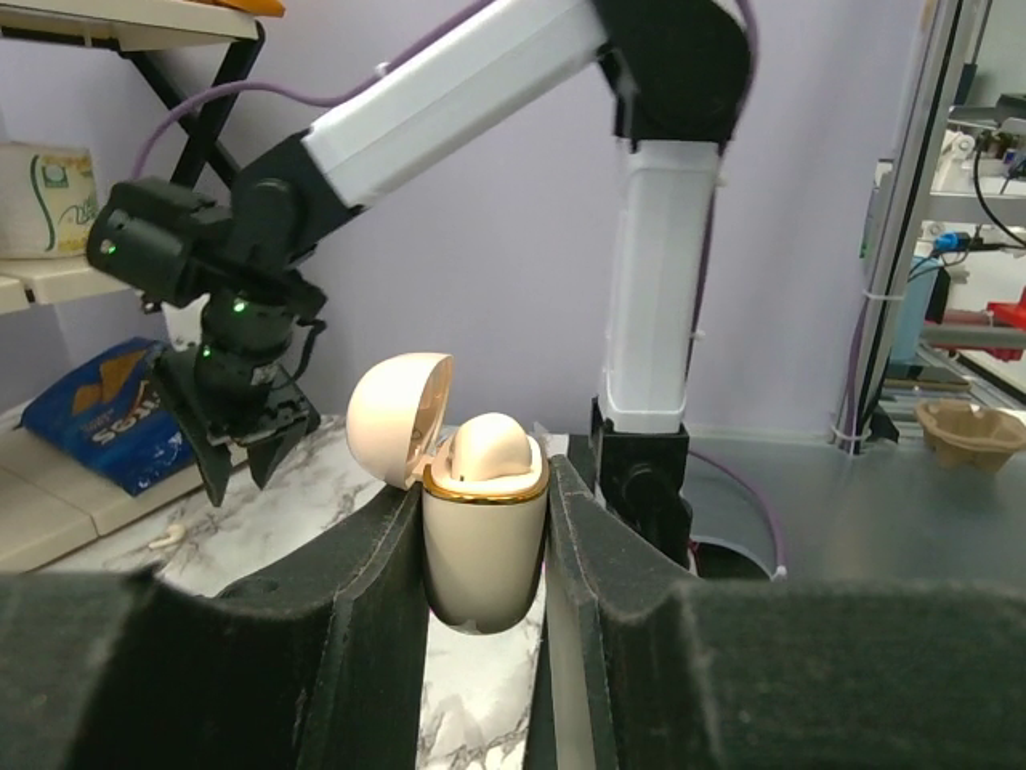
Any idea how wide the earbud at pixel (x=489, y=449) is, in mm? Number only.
15
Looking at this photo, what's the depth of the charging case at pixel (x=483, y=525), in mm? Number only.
101
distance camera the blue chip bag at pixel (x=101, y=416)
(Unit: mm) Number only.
656
